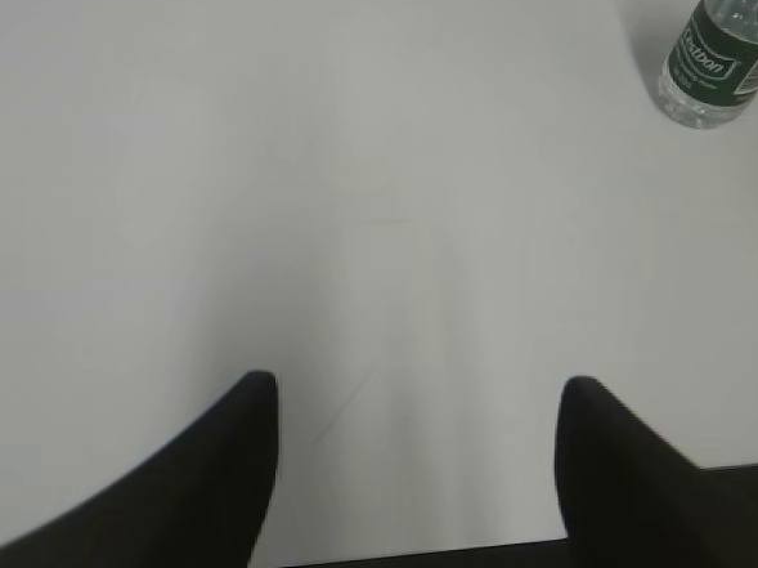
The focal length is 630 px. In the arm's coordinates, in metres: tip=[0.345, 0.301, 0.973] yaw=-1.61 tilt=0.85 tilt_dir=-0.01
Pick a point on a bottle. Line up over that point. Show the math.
Bottle: pixel (756, 8)
Going straight down, the gripper lands at: (430, 508)
Gap right in the picture ≈ 0.186 m
Gap up in the picture ≈ 0.256 m
Picture right, in the arm's axes = (cos(yaw), sin(yaw)) = (cos(-1.61), sin(-1.61)) = (-0.039, -0.999)
Picture up, in the arm's axes = (-sin(yaw), cos(yaw)) = (0.999, -0.039)
Move = gap right × picture right + gap up × picture up = 0.186 × (-0.039, -0.999) + 0.256 × (0.999, -0.039) = (0.248, -0.196) m
New position = tip + move = (0.345, 0.301) + (0.248, -0.196) = (0.593, 0.105) m
Length of the move = √(0.248² + (-0.196)²) = 0.316 m
Lined up to begin with (within 0.02 m)? 0.316 ≥ 0.02, so no
